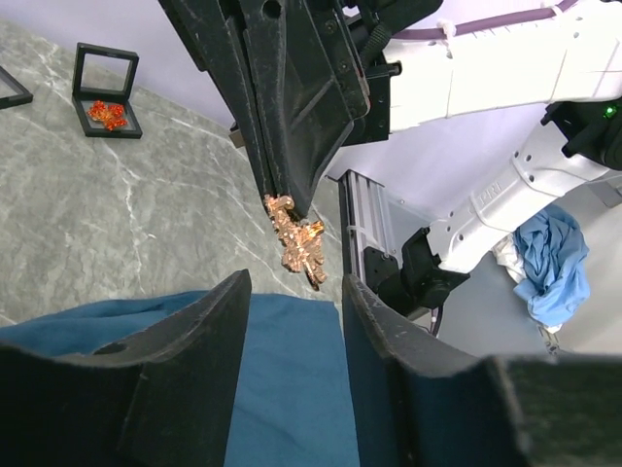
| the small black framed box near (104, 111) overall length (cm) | 11 |
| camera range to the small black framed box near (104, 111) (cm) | 49 |
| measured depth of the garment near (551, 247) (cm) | 84 |
